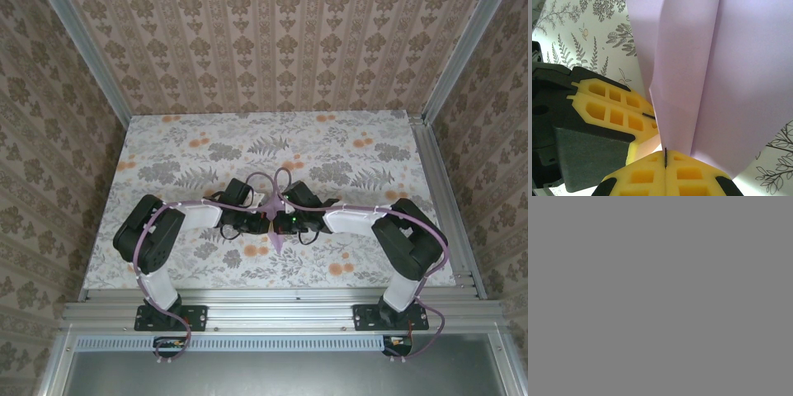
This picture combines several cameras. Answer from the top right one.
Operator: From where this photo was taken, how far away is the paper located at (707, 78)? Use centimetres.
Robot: 10.1 centimetres.
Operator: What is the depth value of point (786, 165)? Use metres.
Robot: 0.082 metres.
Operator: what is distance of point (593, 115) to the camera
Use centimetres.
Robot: 8.6 centimetres.
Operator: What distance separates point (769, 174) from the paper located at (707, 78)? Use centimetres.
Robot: 6.5 centimetres.
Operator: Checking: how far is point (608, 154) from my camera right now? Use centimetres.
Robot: 8.0 centimetres.
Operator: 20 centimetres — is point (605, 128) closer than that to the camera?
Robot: Yes.
